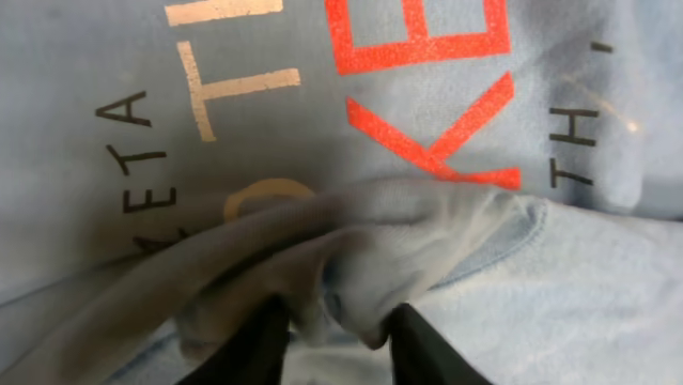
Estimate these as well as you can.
<question>i need the depth for the shirt near column 428, row 107
Reply in plain English.</question>
<answer>About 11.1 centimetres.</answer>
<question>what depth is the surface at column 491, row 51 at
Reply in plain English.</question>
<answer>Around 11.0 centimetres.</answer>
<question>Report the depth value at the surface at column 146, row 366. Reply in plain English.</question>
<answer>Approximately 11.2 centimetres.</answer>
<question>At what distance from the camera does the surface at column 167, row 274 appear? Reply in plain English.</question>
<answer>The camera is 10.0 centimetres from the surface at column 167, row 274.</answer>
<question>Quick one: the surface at column 330, row 299 nearer the lens than the surface at column 599, row 276? Write 1 for yes and 0 for no.</question>
<answer>1</answer>
<question>what is distance between the surface at column 599, row 276 and the shirt near column 428, row 107
Reply in plain English.</question>
<answer>approx 9.3 centimetres</answer>
